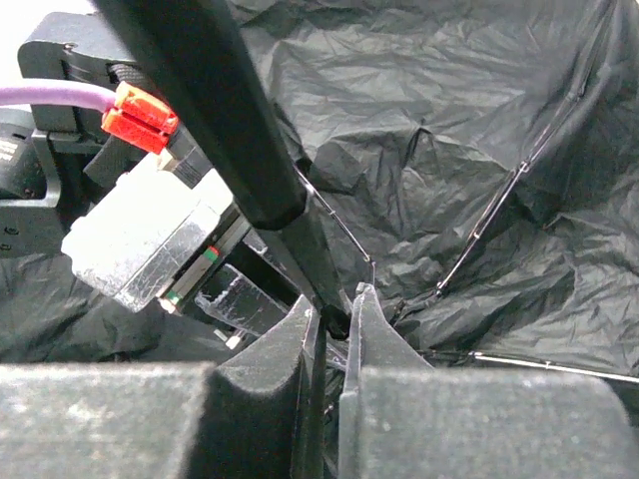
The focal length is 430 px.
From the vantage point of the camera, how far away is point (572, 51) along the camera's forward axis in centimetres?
39.2

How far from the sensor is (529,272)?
356mm

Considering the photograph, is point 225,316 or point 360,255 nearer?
point 225,316

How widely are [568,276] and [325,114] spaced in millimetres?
265

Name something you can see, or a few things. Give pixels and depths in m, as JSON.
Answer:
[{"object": "canopy", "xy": [547, 200], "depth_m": 0.360}]

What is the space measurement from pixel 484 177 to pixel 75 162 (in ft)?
0.964

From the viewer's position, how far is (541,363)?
0.319m

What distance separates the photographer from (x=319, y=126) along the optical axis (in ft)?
1.363

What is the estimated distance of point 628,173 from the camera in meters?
0.371

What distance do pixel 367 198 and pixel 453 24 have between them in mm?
212

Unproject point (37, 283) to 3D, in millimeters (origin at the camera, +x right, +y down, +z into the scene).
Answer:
(-279, 44, 456)

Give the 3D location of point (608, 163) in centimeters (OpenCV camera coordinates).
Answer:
(26.5, -7.0, 37.1)

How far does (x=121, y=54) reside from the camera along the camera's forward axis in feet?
0.627

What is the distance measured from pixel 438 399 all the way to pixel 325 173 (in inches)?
14.90

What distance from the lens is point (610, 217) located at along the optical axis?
1.185 ft

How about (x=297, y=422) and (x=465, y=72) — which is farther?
(x=465, y=72)

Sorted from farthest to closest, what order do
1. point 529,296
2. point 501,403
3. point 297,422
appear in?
1. point 529,296
2. point 297,422
3. point 501,403

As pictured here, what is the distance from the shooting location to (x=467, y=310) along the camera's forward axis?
0.350 metres
